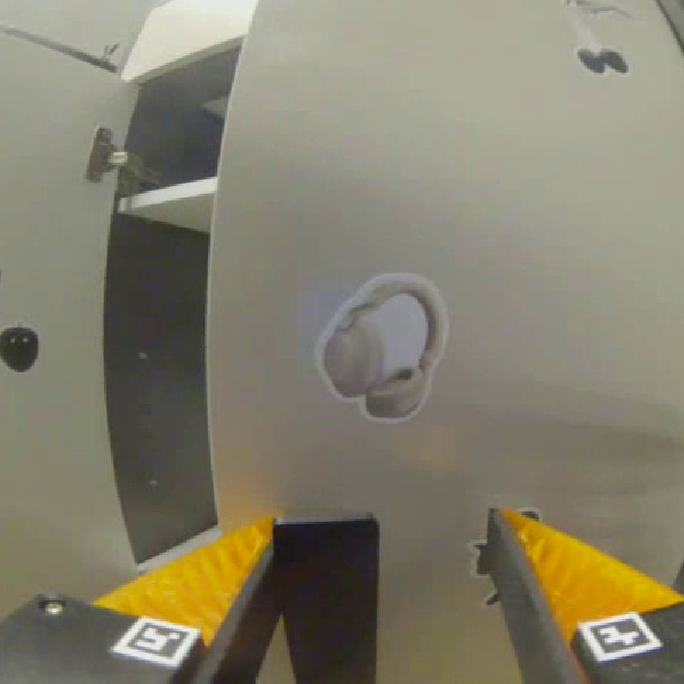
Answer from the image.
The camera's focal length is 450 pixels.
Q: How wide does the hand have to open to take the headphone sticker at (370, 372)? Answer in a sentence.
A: The width of the headphone sticker at (370, 372) is 41mm.
